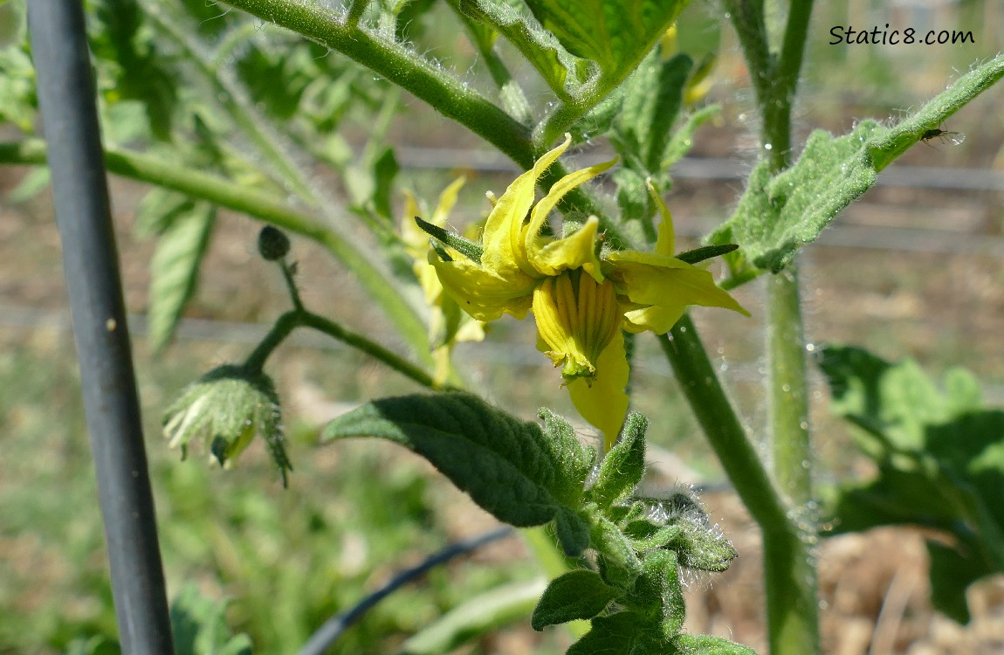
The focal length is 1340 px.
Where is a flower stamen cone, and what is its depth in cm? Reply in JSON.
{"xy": [576, 320], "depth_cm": 13.1}
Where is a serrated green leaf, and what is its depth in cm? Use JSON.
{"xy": [476, 451], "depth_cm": 11.9}
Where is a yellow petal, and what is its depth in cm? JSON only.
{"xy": [670, 286], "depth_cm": 12.7}
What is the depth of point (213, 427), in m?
0.162
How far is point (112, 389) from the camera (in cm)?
13.0
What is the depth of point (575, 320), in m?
0.131
